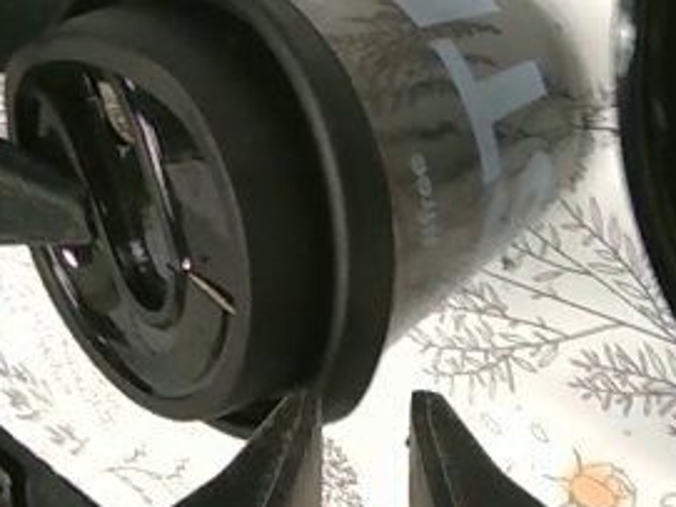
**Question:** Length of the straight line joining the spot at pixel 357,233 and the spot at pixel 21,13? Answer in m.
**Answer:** 0.091 metres.

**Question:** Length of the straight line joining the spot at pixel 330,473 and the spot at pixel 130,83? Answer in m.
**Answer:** 0.205 metres.

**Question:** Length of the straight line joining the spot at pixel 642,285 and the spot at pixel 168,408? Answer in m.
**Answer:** 0.117 metres.

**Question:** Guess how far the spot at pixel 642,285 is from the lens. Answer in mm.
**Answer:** 225 millimetres.

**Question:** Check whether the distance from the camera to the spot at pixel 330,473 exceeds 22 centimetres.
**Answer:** Yes.

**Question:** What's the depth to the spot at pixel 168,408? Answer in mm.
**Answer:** 167 millimetres.

